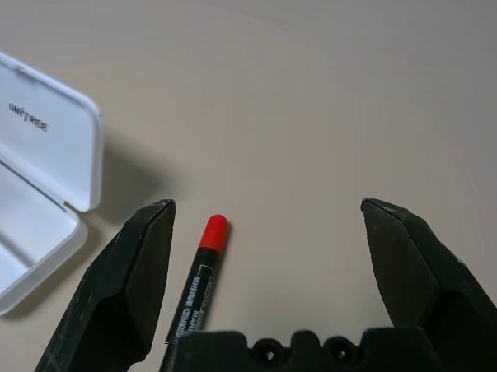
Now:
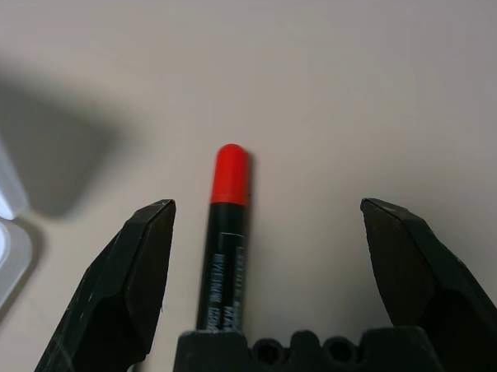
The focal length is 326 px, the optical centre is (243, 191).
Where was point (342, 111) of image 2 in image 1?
[292, 207]
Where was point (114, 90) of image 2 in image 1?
[152, 172]
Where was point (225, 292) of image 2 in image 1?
[196, 302]
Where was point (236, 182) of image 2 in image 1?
[217, 237]
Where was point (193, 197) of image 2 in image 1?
[188, 244]
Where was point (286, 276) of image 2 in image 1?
[237, 302]
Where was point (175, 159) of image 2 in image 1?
[182, 219]
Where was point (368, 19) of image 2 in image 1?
[317, 157]
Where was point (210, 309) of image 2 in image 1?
[184, 310]
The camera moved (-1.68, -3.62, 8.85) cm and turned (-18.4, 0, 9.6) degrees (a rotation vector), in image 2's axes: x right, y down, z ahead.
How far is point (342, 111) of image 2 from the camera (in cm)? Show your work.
Same point in image 1: (292, 207)
Lens distortion: small
Corrected for the turn = (292, 207) rotated by (18.4, 0, -9.6) degrees = (287, 92)
Disparity in x = 287 − 342 = -55 px
Pixels from centre = 287 − 243 = 44 px
Depth = (focal length × move right − pixels from centre × move ahead) ÷ disparity = (326 × (-1.68) − 44 × 8.85) ÷ (-55) = (-547.68 − 389.4) ÷ (-55) = -937.08 ÷ (-55) = 17.0 cm
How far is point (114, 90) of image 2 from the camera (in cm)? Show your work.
Same point in image 1: (152, 172)
Lens distortion: small
Corrected for the turn = (152, 172) rotated by (18.4, 0, -9.6) degrees = (135, 79)
Disparity in x = 135 − 114 = 21 px
Pixels from centre = 135 − 243 = -108 px
Depth = (focal length × move right − pixels from centre × move ahead) ÷ disparity = (326 × (-1.68) − (-108) × 8.85) ÷ 21 = (-547.68 − (-955.8)) ÷ 21 = 408.12 ÷ 21 = 19.4 cm
